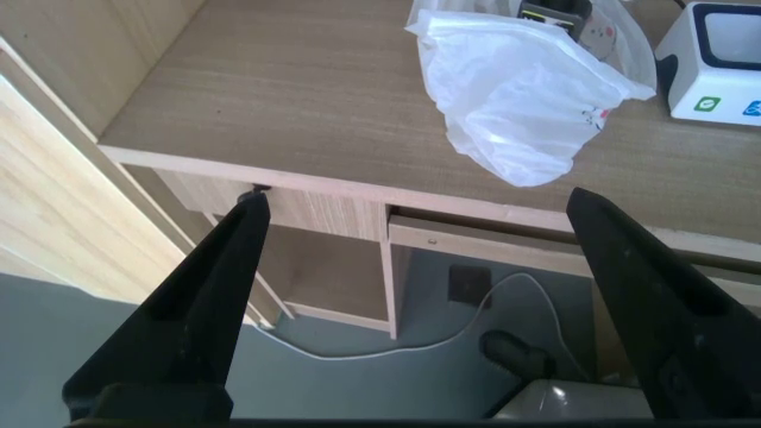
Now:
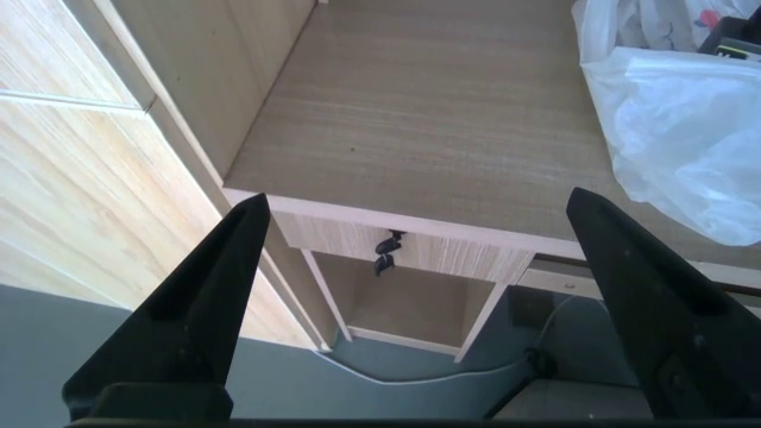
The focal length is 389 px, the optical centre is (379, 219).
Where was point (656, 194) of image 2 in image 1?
[471, 145]
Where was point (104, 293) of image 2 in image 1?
[44, 266]
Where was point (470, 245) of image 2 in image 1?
[328, 199]
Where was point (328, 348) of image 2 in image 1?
[270, 325]
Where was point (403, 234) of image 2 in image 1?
[268, 189]
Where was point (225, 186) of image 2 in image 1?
[99, 143]
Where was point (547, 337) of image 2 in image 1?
[481, 314]
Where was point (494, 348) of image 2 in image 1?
[429, 325]
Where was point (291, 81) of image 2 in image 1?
[179, 54]
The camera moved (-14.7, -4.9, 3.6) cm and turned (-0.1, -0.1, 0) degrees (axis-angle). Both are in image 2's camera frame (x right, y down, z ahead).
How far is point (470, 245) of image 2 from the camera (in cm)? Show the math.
Same point in image 1: (328, 199)
Lens distortion: small
With the camera's turn undone = (328, 199) rotated by (0.1, 0.1, 0) degrees = (329, 198)
Shift in x = 329 - 470 = -141 px
Pixels from centre = 329 - 379 = -50 px
Depth = (focal length × move right - pixels from centre × move ahead) / shift = (389 × (-14.7) - (-50) × 3.6) / (-141) = (-5718.3 - (-180)) / (-141) = -5538.3 / (-141) = 39.3 cm
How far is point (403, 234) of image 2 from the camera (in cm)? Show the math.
Same point in image 1: (268, 189)
Lens distortion: small
With the camera's turn undone = (268, 189) rotated by (0.1, 0.1, 0) degrees = (269, 188)
Shift in x = 269 - 403 = -134 px
Pixels from centre = 269 - 379 = -110 px
Depth = (focal length × move right - pixels from centre × move ahead) / shift = (389 × (-14.7) - (-110) × 3.6) / (-134) = (-5718.3 - (-396)) / (-134) = -5322.3 / (-134) = 39.7 cm
